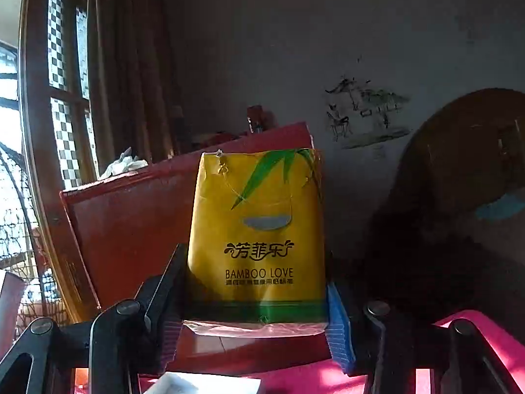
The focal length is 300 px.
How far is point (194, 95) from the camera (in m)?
1.87
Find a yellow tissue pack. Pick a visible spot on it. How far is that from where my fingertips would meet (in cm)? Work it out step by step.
Where the fingertips would meet: at (254, 260), depth ≈ 12.9 cm
Yellow tissue pack: at (258, 236), depth ≈ 10.4 cm
Ahead = object depth - fingertip depth = 10.4 - 12.9 = -2.5 cm
Right of the fingertips ≈ 0.1 cm
Down from the fingertips ≈ -1.6 cm
Total distance = √(ahead² + right² + down²) = √((-2.5)² + 0.1² + (-1.6)²) = 3.0 cm
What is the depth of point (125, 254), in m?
0.61
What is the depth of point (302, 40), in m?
1.81
